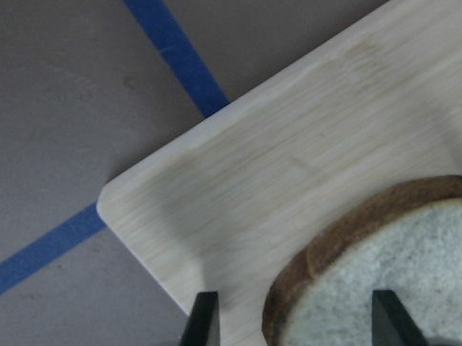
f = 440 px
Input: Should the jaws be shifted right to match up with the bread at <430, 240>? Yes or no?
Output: Yes
